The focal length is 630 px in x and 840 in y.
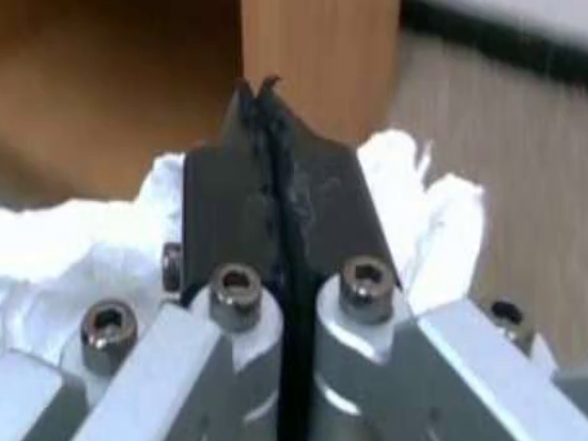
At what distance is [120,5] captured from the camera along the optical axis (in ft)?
2.32

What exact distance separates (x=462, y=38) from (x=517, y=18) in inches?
2.52

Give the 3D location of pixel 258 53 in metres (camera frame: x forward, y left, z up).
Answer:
(0.384, 0.023, 0.078)

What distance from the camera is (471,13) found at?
73.5cm

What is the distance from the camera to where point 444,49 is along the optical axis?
77.8cm

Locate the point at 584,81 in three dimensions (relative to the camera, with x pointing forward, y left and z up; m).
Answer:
(0.718, -0.308, 0.115)

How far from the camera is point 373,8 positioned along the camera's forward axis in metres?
0.58

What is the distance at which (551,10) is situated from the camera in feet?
2.27

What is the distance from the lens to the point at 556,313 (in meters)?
0.60

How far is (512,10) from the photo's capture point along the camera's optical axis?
71.1 cm

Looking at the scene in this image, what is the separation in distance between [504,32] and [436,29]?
76mm

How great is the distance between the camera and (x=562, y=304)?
1.973ft

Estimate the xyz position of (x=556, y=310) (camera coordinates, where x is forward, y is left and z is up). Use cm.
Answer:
(59.8, -22.5, -5.6)

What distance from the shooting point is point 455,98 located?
74.7cm
